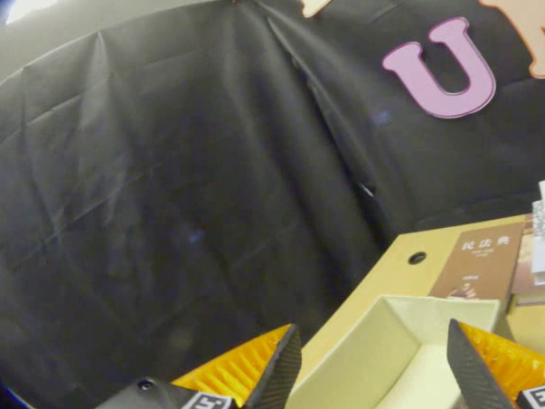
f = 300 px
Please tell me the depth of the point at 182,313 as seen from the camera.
~79.6 cm
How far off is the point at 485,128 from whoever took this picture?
~65.1 cm
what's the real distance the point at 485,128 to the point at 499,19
~37.7 cm
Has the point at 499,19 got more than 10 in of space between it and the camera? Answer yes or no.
yes
